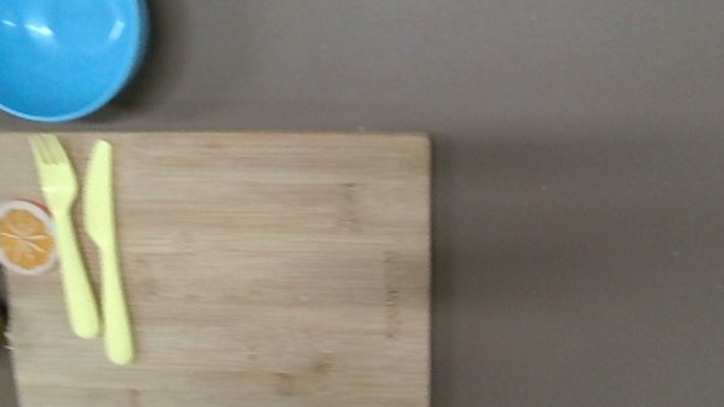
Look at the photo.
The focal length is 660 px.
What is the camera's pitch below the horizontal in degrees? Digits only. 74
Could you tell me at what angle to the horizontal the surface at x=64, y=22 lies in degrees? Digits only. 5
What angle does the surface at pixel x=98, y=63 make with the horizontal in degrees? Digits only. 26
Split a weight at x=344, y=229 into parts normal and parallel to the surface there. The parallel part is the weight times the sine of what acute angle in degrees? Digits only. 0
